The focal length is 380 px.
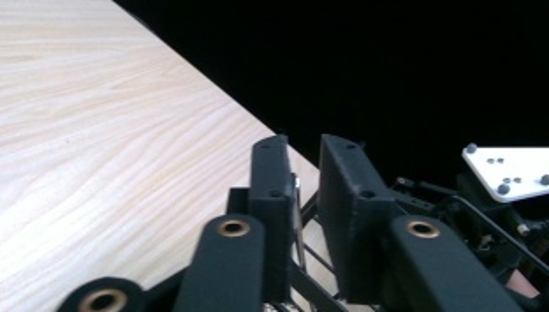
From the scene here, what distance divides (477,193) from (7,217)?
0.302 metres

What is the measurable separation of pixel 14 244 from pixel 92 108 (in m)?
0.139

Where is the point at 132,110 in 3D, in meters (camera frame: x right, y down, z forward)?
(-0.127, -0.041, 0.338)

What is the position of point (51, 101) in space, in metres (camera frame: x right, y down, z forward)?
(-0.175, -0.043, 0.294)

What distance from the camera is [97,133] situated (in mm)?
295

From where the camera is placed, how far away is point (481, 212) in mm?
274

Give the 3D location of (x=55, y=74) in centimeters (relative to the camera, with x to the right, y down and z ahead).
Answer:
(-18.7, -6.9, 31.7)

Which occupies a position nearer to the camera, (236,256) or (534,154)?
(236,256)

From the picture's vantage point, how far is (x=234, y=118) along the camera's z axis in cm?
41.8

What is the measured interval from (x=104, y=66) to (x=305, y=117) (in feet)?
3.016

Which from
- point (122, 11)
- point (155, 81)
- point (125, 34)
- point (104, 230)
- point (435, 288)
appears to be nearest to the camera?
point (435, 288)

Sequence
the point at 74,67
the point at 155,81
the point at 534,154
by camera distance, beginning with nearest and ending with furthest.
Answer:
1. the point at 534,154
2. the point at 74,67
3. the point at 155,81

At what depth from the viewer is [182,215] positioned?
0.917 ft

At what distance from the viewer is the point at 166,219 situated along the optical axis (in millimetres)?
270

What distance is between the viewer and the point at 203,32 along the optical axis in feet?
4.384

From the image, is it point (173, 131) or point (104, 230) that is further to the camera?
point (173, 131)

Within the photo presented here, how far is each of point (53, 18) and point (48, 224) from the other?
259mm

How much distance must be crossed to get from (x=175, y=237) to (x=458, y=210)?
21.2cm

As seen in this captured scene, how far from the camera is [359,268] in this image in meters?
0.082

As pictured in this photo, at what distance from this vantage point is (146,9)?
4.644 feet

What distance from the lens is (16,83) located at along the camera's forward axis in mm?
288

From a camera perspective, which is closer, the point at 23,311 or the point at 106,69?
the point at 23,311

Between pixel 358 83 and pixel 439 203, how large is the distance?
2.883ft
